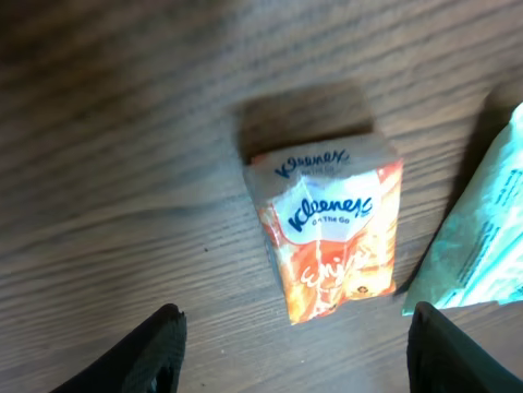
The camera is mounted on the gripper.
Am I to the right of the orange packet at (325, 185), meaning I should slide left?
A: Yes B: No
B
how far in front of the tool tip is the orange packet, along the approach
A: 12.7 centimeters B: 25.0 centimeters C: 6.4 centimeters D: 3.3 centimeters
D
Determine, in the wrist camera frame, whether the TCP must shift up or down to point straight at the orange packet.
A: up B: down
A
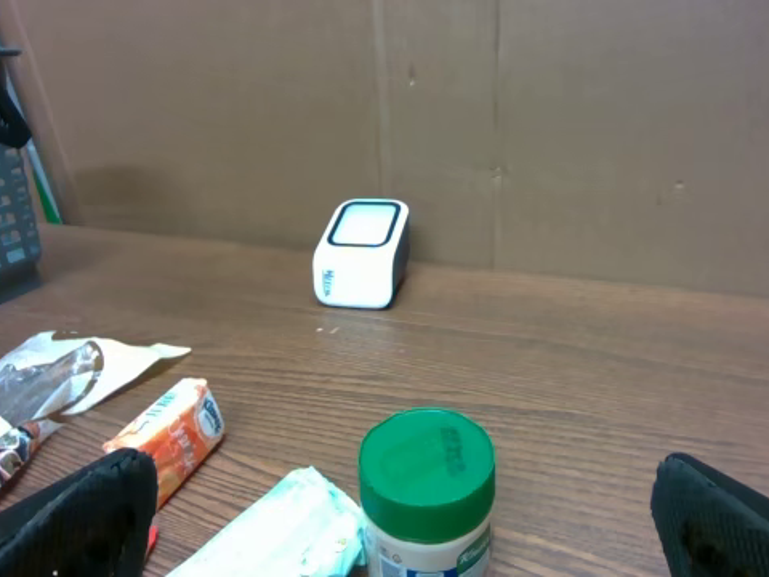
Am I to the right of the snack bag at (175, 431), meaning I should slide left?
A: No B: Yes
B
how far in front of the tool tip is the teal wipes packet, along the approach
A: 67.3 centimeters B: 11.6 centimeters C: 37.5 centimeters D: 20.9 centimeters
B
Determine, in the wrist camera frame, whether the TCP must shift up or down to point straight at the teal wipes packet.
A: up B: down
B
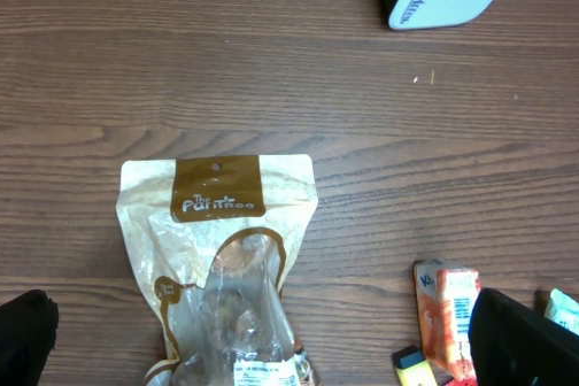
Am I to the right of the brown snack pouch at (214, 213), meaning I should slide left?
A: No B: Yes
B
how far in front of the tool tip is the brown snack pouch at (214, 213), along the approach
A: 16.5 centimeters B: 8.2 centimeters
A
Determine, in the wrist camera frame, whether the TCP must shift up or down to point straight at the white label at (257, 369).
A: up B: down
B
